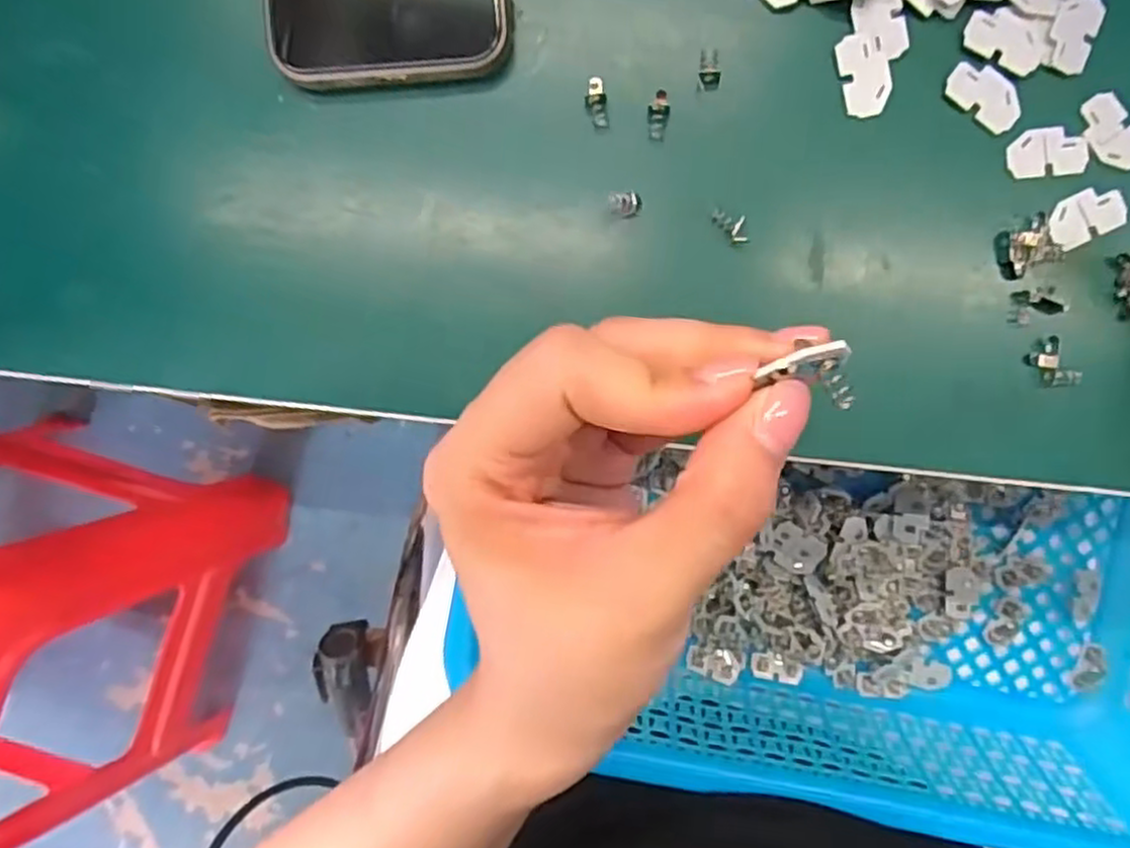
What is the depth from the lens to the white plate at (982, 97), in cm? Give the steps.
Edges: (952, 70), (1017, 120)
True span across the line of sight ≈ 2.7 cm
Span in the image = √((1017 - 952)² + (120 - 70)²) = 82 px
Focal length ≈ 750 px
Depth = focal length · true span / span in the image = 750 · 2.7 / 82 = 24.7 cm
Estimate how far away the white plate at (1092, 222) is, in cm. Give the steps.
Edges: (1049, 234), (1124, 199)
True span across the line of sight ≈ 2.7 cm
Span in the image = √((1124 - 1049)² + (234 - 199)²) = 83 px
Depth = focal length · true span / span in the image = 750 · 2.7 / 83 = 24.4 cm
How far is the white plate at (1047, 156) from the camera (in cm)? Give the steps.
Edges: (1005, 156), (1089, 149)
True span across the line of sight ≈ 2.8 cm
Span in the image = √((1089 - 1005)² + (156 - 149)²) = 84 px
Depth = focal length · true span / span in the image = 750 · 2.8 / 84 = 25.0 cm
